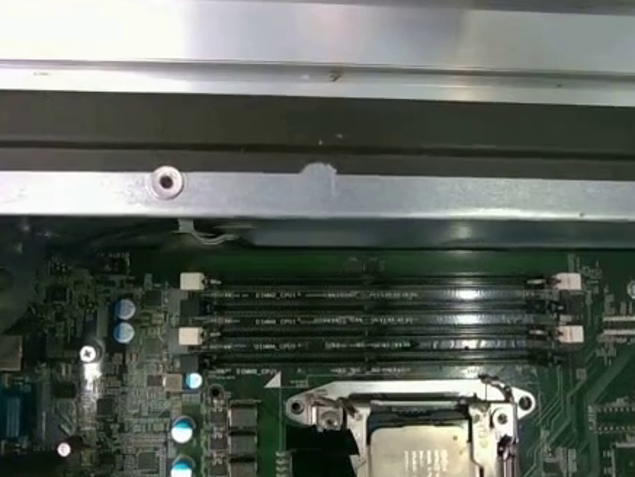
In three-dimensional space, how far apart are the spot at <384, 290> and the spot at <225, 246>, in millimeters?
68mm
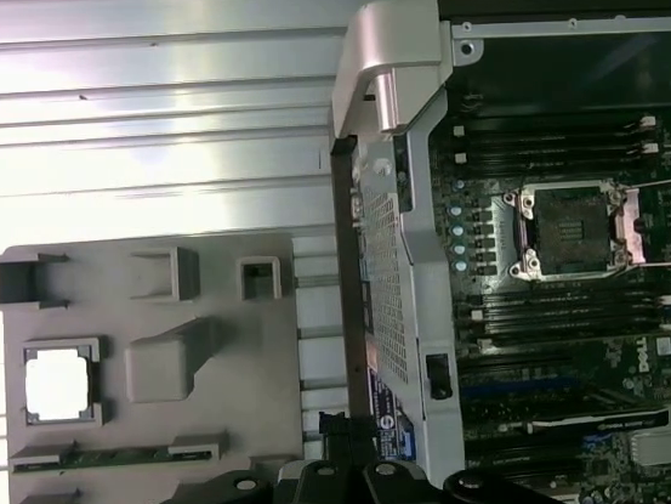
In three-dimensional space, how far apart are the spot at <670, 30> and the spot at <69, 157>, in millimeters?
388mm
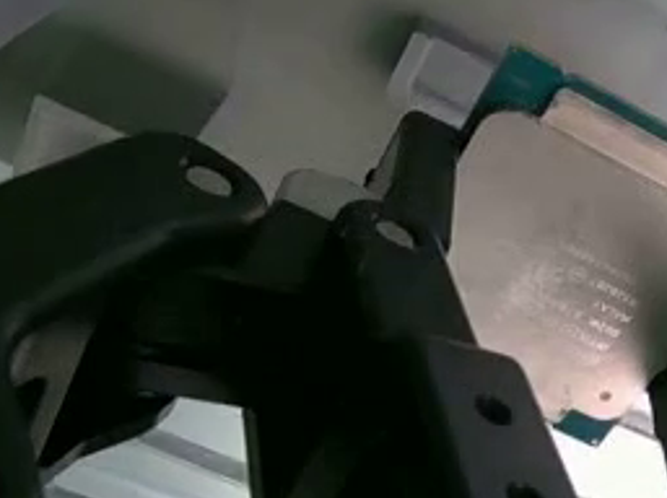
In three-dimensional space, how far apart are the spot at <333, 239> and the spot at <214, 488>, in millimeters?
250mm
